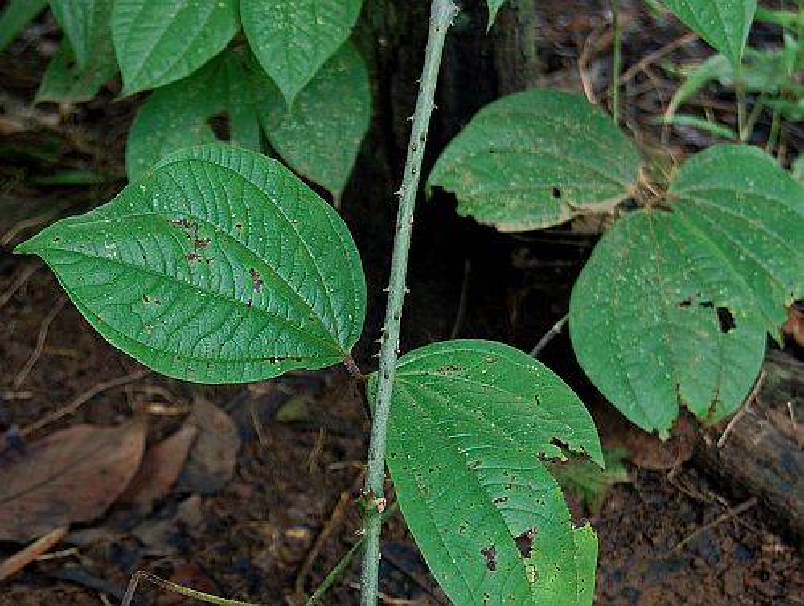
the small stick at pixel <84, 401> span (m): 0.058
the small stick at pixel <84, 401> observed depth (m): 0.682
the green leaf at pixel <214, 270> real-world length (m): 0.099
